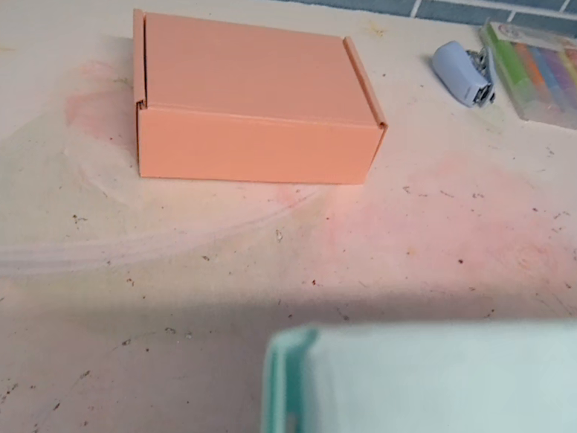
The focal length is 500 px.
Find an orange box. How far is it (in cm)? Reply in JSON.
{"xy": [259, 104], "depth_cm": 30.0}
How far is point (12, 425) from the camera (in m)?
0.208
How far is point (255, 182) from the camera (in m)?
0.324
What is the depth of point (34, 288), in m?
0.247
